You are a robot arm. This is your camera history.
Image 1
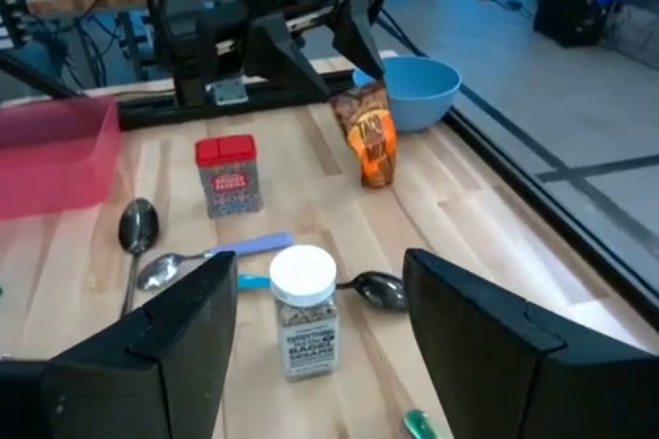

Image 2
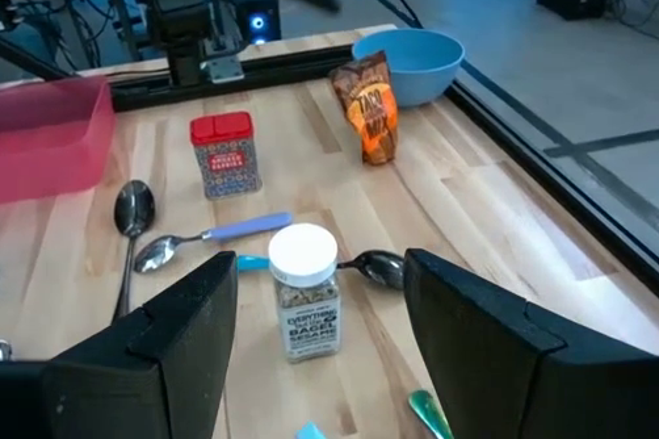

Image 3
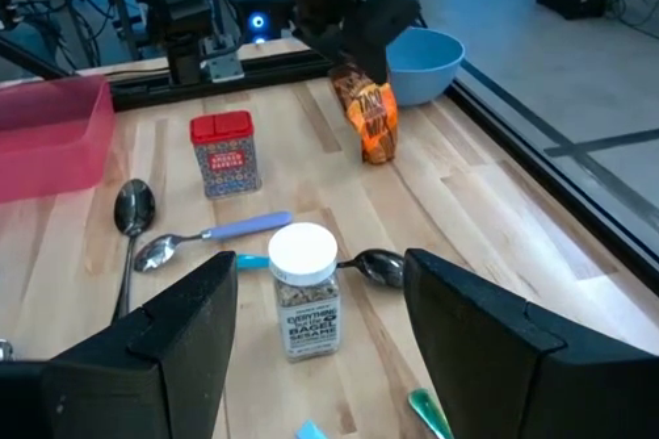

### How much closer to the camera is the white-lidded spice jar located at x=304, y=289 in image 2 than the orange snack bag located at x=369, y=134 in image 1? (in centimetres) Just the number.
22.3

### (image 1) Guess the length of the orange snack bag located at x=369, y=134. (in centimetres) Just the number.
12.2

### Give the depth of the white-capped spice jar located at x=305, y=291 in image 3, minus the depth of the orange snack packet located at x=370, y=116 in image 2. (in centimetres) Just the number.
-20.6

